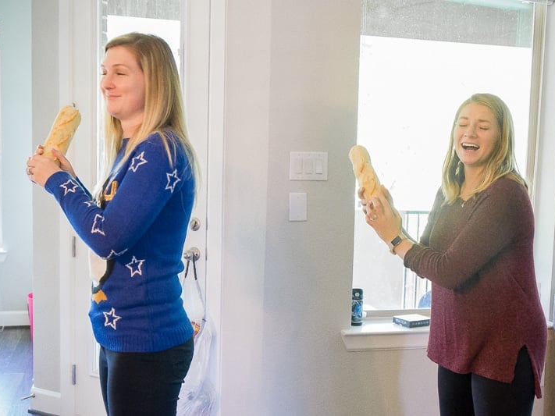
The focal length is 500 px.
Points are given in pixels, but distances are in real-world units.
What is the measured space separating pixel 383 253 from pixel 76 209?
1.53 metres

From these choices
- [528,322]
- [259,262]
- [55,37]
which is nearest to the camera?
[528,322]

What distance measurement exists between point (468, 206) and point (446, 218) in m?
0.09

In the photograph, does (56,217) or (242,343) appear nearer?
(242,343)

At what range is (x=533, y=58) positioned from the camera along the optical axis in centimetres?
232

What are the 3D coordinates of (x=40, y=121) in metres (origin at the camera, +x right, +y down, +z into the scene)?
(-1.16, -0.42, 2.40)

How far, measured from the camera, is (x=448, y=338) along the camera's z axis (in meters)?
1.35

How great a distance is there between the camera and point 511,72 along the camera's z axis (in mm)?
2320

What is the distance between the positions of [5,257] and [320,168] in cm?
299

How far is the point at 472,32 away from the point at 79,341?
228cm

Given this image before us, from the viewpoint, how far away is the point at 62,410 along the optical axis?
7.70ft

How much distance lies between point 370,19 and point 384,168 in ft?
2.09

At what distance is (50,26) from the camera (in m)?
2.35

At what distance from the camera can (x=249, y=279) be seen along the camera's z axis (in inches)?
74.7

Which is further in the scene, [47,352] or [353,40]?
[47,352]

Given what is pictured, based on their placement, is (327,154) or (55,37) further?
(55,37)

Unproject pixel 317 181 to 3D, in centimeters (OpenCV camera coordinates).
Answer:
(15, -10, 194)

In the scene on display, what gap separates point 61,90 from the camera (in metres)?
2.22

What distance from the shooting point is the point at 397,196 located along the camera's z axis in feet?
7.29

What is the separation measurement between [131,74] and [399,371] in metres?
1.62

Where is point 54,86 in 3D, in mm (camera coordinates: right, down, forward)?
(-1071, -584, 2359)

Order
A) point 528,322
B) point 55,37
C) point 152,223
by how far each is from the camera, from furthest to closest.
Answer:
point 55,37 > point 528,322 > point 152,223

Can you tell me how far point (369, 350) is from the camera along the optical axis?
2011mm
